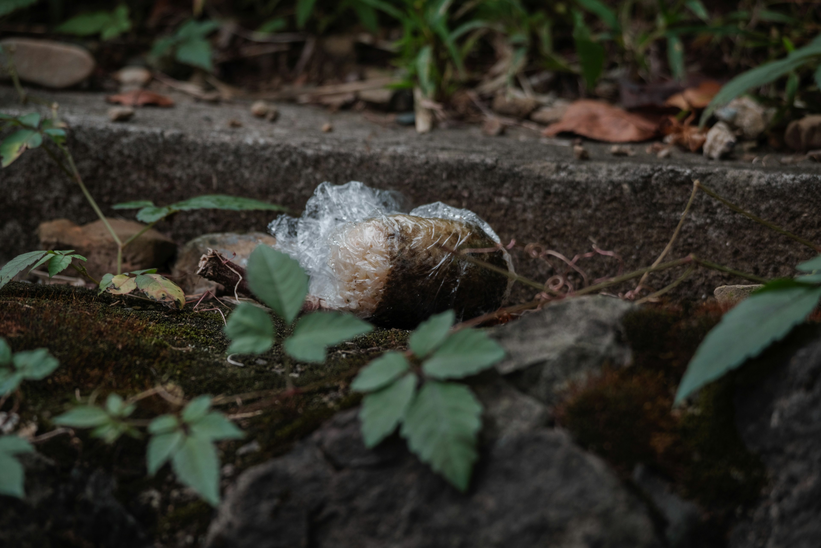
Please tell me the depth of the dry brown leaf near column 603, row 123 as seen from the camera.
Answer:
approx. 53.7 centimeters
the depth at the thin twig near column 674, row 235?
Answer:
approx. 32.3 centimeters
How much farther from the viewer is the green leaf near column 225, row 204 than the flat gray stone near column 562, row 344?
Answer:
approx. 14.4 centimeters
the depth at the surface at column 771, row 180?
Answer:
approx. 42.6 centimeters
